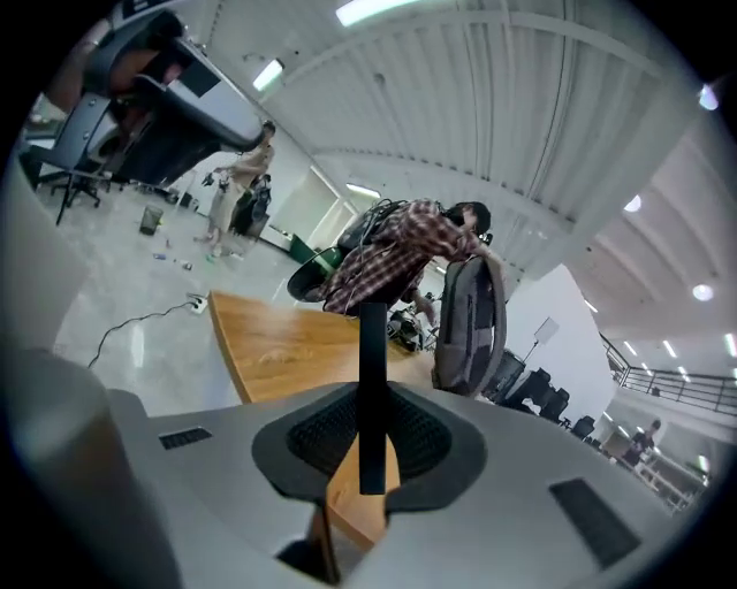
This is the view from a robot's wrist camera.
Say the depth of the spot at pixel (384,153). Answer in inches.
105.0 in
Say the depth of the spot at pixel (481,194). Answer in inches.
77.7 in
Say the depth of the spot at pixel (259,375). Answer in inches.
7.1 in
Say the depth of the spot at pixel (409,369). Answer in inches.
21.4 in
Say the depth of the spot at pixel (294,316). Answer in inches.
15.2 in
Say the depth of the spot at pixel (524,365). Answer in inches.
96.3 in
